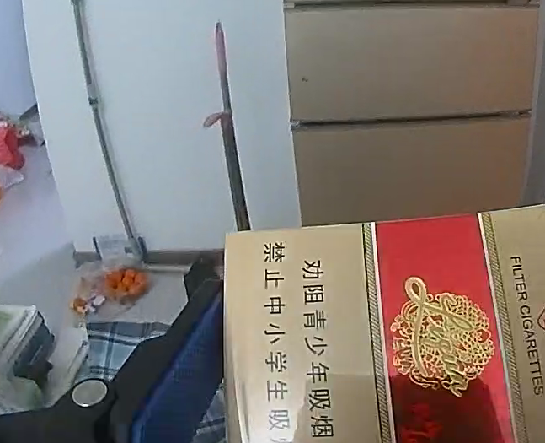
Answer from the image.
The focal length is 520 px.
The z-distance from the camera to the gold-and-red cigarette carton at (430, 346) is 0.10 metres.
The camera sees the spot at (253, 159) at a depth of 1.68 metres.
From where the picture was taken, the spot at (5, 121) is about 2.80 metres away.
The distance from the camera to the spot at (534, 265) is 0.10 metres.
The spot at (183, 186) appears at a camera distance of 1.76 metres.
